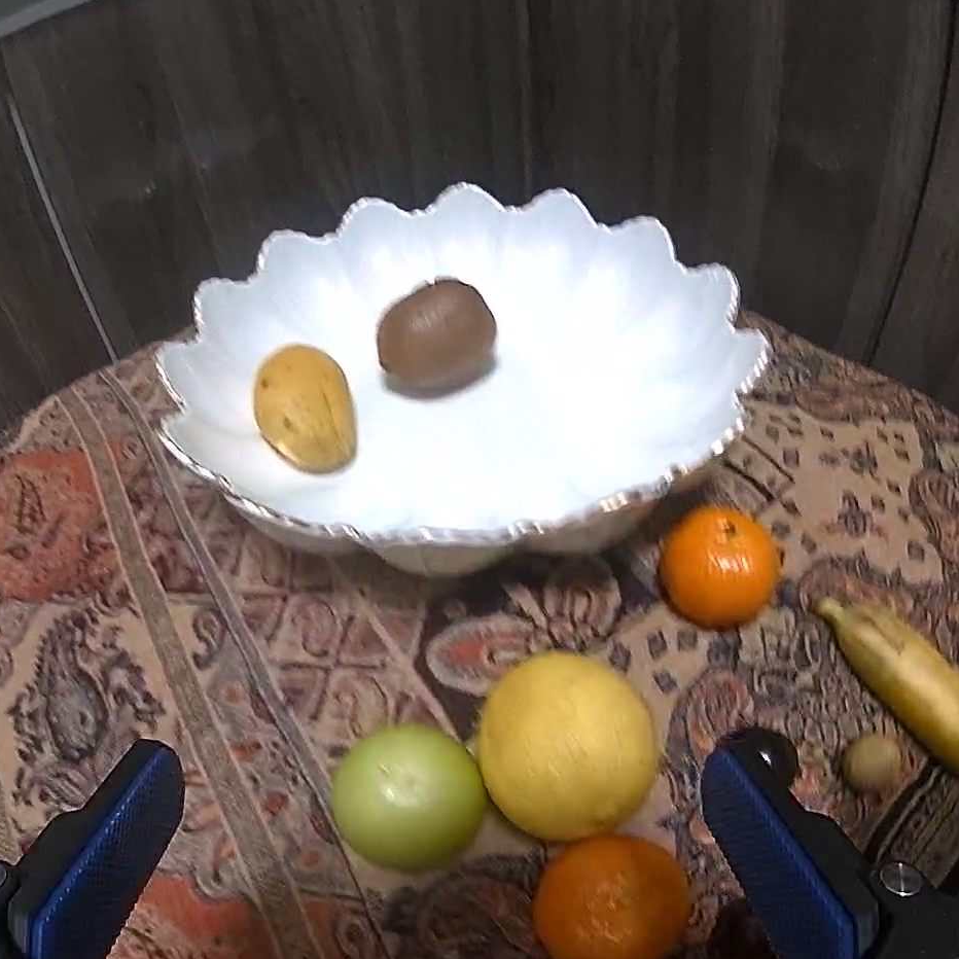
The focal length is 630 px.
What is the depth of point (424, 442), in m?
0.307
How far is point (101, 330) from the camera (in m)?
0.426
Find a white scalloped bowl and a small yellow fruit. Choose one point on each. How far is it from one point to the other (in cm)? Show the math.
White scalloped bowl: at (624, 369), depth ≈ 32.0 cm
Small yellow fruit: at (566, 737), depth ≈ 16.9 cm
Gap across the image ≈ 16.5 cm
Depth gap = 32.0 − 16.9 = 15.1 cm
Distance = √(gap across the image² + depth gap²) = √(16.5² + 15.1²) = 22.4 cm
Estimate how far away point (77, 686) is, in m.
0.238
